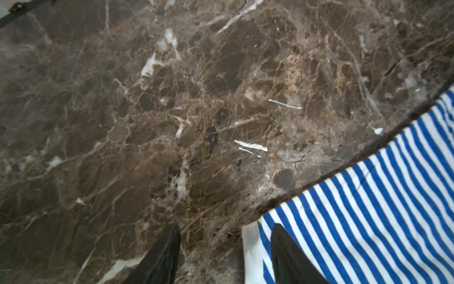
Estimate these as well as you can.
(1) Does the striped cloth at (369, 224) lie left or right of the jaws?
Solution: right
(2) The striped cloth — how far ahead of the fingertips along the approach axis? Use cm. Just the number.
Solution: 1.7
